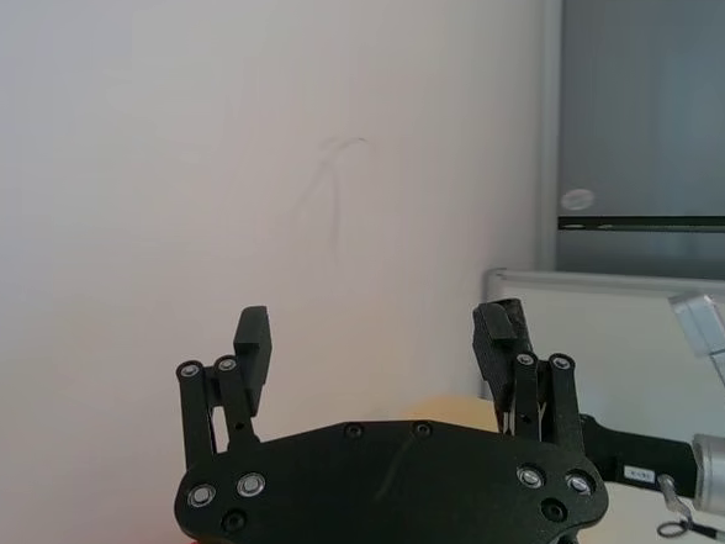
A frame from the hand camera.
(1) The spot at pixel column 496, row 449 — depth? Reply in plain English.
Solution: I'd estimate 10.8 cm.
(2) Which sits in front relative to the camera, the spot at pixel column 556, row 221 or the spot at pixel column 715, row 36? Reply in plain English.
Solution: The spot at pixel column 715, row 36 is closer to the camera.
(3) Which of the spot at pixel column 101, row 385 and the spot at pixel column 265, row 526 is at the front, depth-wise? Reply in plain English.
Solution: That's the spot at pixel column 265, row 526.
